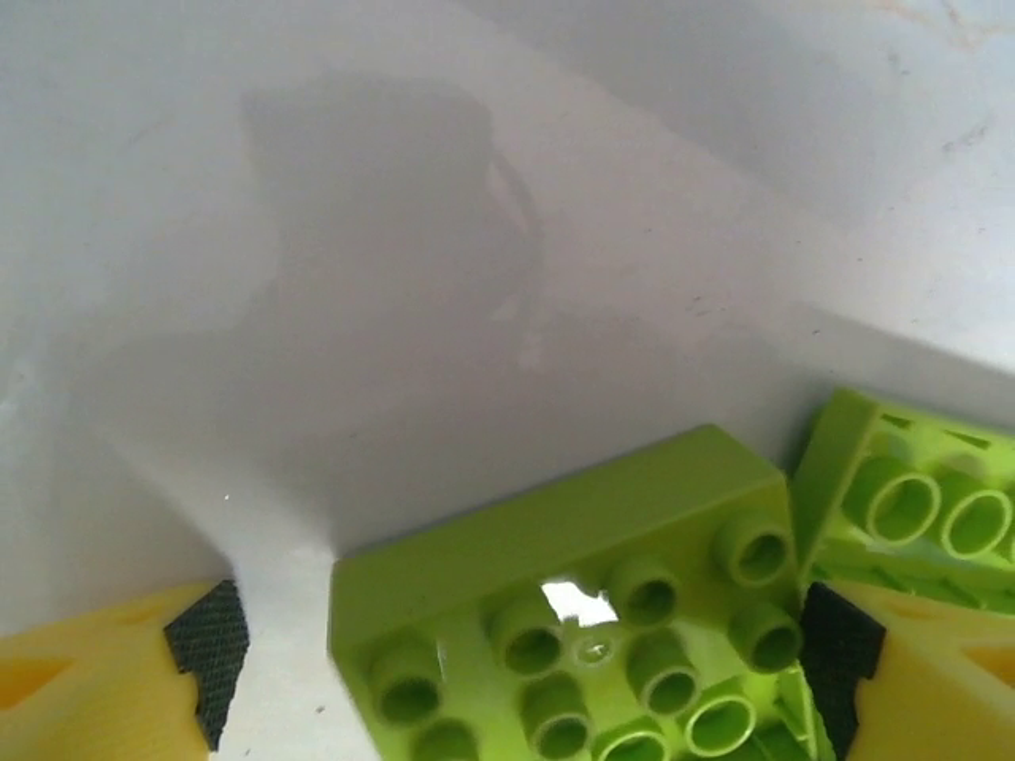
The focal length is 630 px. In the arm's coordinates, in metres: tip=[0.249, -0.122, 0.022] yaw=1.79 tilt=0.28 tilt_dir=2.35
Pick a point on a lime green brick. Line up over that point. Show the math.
Lime green brick: at (571, 620)
Where the gripper would land: (518, 611)
Error right in the image ≈ 0.004 m
Error up in the image ≈ 0.005 m
Image right, in the arm's axes = (cos(yaw), sin(yaw)) = (cos(1.79), sin(1.79)) = (-0.217, 0.976)
Image up, in the arm's axes = (-sin(yaw), cos(yaw)) = (-0.976, -0.217)
Move = error right × image right + error up × image up = 0.004 × (-0.217, 0.976) + 0.005 × (-0.976, -0.217) = (-0.006, 0.003) m
New position = tip + move = (0.249, -0.122) + (-0.006, 0.003) = (0.243, -0.119) m
Distance to move = √((-0.006)² + 0.003²) = 0.007 m
Lined up before the move (within 0.02 m)? 0.007 < 0.02, so yes
